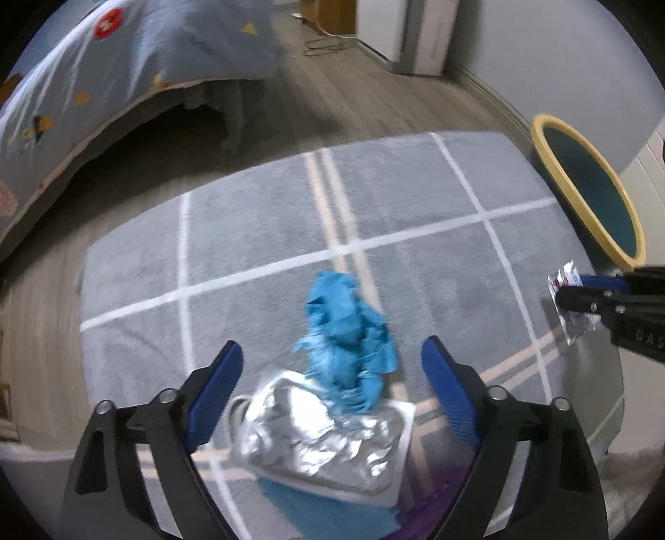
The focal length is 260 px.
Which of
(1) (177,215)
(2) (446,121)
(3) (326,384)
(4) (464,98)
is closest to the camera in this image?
(3) (326,384)

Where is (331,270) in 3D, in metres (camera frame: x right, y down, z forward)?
(-0.001, -0.003, 0.172)

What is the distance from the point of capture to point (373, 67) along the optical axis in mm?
727

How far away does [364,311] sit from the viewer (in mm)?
132

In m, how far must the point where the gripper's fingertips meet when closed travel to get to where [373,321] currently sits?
0.024

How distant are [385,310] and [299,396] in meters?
0.076

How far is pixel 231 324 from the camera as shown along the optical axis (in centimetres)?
15.8

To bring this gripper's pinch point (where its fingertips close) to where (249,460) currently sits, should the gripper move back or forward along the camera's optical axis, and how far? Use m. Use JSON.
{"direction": "back", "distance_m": 0.023}

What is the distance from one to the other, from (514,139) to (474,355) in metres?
0.814

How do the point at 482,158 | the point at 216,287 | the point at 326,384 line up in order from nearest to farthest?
the point at 326,384 → the point at 216,287 → the point at 482,158

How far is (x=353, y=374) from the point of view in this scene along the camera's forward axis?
12.5cm

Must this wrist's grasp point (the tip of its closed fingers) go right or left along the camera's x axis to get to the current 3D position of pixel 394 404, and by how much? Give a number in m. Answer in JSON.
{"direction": "right", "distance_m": 0.038}

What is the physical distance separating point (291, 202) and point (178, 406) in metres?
0.164

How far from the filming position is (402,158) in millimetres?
209

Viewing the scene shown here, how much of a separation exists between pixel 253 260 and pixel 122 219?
57.2 cm

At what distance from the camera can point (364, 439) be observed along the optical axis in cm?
11.8

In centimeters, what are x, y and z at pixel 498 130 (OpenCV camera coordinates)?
(52.8, -46.1, 59.7)

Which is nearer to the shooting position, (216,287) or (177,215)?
(216,287)

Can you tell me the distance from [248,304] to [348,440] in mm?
105

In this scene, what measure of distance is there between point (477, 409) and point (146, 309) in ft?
0.704

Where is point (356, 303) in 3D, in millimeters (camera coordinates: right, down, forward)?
(12, 15, 130)

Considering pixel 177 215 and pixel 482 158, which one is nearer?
pixel 177 215

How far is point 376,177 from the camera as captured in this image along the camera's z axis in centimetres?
20.0

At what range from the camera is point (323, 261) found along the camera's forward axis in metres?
0.175

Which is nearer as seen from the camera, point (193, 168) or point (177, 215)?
point (177, 215)

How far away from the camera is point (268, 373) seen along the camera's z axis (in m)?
0.147

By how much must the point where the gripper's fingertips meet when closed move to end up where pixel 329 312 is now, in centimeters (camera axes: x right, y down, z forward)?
(-0.2, -1.6, -0.2)
